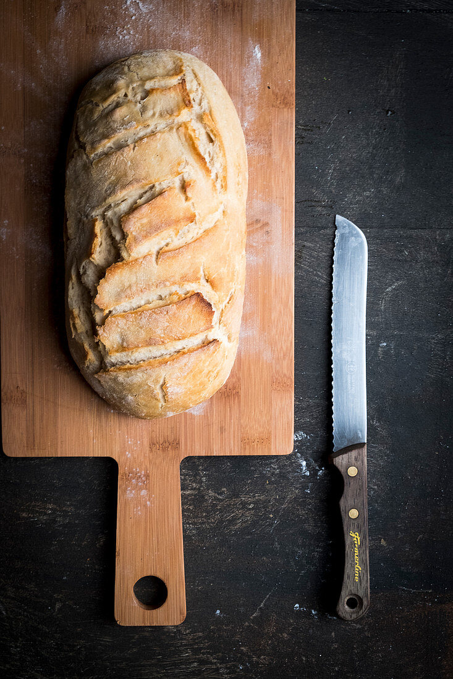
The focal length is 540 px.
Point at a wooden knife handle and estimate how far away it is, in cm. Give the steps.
Location: (353, 530)
Edge pixels: (352, 446), (355, 618)
Apparent size = sqrt((355 - 352)**2 + (618 - 446)**2) = 172 px
True size ~ 13.4 cm
Depth = focal length * true size / apparent size = 540 * 13.4 / 172 = 42.1 cm
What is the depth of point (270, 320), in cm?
40.6
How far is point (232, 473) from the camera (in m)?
0.428
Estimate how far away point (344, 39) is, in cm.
41.4
